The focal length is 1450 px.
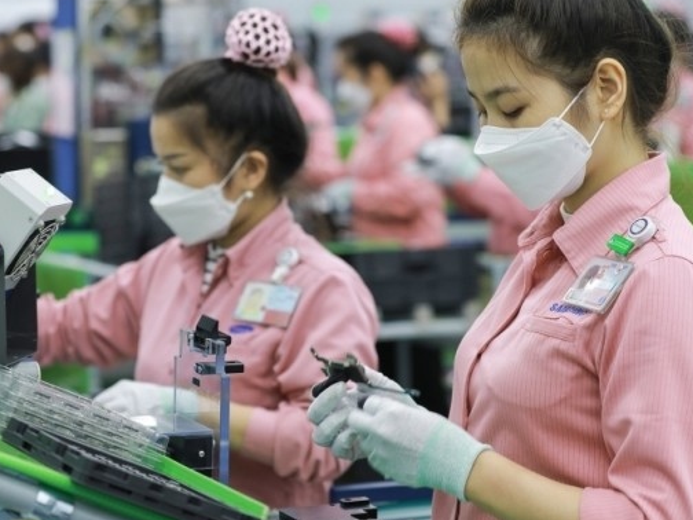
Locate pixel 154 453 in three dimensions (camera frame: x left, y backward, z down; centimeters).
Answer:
(25, -185, 25)

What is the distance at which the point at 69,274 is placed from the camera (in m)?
5.80

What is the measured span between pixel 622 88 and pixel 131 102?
21.2 ft

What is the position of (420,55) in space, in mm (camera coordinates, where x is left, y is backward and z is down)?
(-578, -11477, -1604)

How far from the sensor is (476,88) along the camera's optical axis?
6.39 feet

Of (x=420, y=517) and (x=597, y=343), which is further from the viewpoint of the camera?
(x=420, y=517)

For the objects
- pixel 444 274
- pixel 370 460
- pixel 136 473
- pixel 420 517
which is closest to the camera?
pixel 136 473

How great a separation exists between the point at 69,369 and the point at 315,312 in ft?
8.82

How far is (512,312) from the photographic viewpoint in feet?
6.58

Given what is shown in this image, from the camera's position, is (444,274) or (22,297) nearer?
(22,297)

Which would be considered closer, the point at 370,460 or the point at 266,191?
the point at 370,460

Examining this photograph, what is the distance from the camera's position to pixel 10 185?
1.95m

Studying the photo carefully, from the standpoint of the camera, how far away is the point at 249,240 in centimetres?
287

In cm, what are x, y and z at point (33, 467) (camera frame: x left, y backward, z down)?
(33, -152, 22)

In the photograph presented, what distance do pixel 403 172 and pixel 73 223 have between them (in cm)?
171

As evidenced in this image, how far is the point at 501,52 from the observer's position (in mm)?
1912

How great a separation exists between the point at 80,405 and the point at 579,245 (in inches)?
27.7

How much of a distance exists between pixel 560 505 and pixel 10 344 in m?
0.83

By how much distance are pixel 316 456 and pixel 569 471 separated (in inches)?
34.3

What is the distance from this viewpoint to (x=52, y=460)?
157cm

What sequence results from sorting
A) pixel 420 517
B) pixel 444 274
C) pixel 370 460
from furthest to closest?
pixel 444 274 > pixel 420 517 > pixel 370 460

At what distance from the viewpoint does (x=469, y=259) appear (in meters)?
5.86

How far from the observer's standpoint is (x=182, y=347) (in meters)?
2.26
